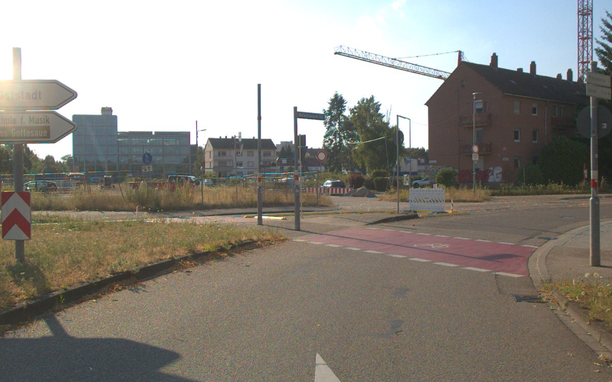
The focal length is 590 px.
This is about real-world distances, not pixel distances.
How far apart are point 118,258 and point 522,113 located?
2283 inches

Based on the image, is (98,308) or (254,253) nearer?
(98,308)

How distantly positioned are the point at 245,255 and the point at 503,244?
595cm

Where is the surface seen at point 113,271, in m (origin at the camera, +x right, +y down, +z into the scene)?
(-2.86, 1.13, 8.82)

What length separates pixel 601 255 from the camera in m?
10.7

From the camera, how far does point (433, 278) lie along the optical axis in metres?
9.10

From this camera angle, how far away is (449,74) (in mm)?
63979

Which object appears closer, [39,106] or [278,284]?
[278,284]

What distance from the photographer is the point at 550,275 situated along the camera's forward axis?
369 inches

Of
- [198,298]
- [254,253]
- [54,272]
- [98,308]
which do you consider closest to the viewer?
[98,308]

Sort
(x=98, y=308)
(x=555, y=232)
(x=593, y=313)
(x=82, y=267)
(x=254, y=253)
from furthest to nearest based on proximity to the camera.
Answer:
(x=555, y=232), (x=254, y=253), (x=82, y=267), (x=98, y=308), (x=593, y=313)

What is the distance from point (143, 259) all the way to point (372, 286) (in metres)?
3.91

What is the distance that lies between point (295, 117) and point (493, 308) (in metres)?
11.9

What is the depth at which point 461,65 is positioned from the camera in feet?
206

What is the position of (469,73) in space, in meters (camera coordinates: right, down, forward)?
(17.04, -11.73, 62.04)

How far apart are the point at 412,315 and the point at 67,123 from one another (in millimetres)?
6330

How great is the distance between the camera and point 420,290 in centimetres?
823

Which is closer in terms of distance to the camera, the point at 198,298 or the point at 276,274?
the point at 198,298

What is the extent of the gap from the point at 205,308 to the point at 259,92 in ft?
46.0

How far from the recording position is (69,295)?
7374mm

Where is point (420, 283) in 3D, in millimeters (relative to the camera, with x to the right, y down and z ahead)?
(1662, 1283, 8659)

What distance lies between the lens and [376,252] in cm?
1224

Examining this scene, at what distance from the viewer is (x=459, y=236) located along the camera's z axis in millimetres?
15474
